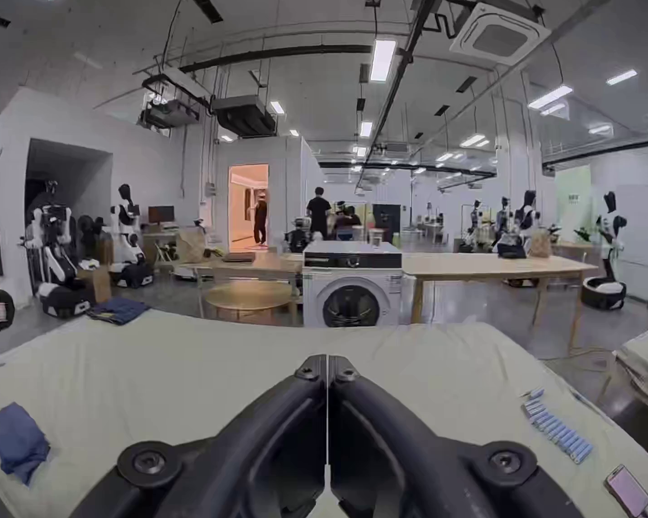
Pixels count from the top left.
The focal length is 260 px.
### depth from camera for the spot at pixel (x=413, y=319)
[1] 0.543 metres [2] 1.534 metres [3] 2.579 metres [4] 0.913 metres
2

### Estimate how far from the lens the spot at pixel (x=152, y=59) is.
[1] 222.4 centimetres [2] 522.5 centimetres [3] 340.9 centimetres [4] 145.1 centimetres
3

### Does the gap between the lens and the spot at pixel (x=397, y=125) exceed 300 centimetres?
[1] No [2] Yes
2

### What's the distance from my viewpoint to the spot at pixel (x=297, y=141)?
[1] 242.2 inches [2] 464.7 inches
1

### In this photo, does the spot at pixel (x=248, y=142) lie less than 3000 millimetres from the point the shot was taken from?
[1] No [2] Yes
1

